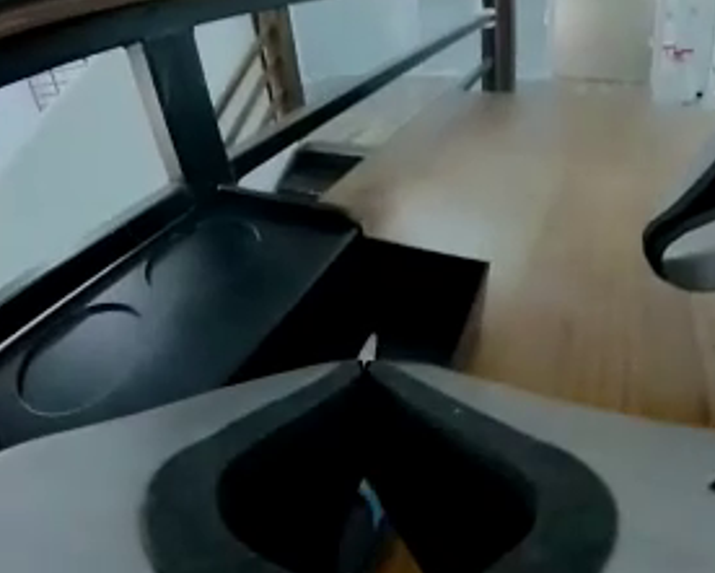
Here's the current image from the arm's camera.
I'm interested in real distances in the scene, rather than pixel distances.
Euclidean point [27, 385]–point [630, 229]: 500 mm.
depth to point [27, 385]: 205 mm.
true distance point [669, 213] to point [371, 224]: 301 mm.
